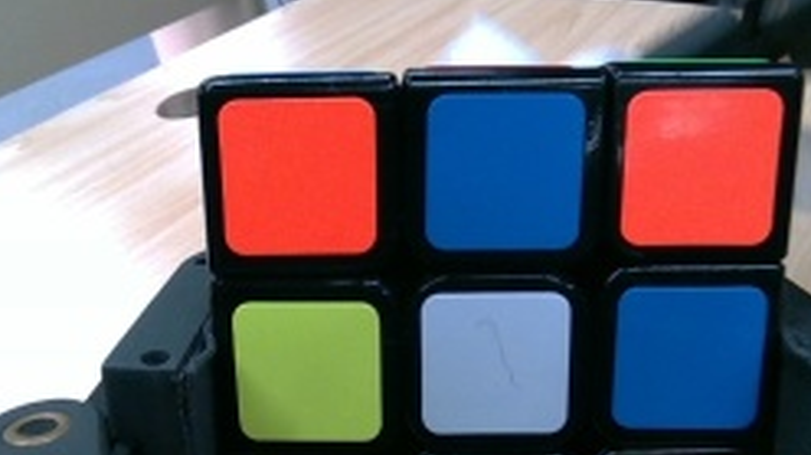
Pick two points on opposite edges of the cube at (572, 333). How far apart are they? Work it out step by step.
True size ≈ 6.0 cm
Edges: (214, 333), (776, 333)
Apparent size = 776 - 214 = 562 px
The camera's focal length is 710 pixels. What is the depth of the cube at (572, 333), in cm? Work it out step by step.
Distance = focal length × true size / apparent size = 710 × 6.0 / 562 = 7.6 cm
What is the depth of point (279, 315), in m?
0.077
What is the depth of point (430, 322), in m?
0.076
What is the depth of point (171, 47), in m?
1.748
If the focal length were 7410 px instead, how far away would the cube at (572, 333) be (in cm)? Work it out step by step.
Distance = focal length × true size / apparent size = 7410 × 6.0 / 562 = 79.1 cm
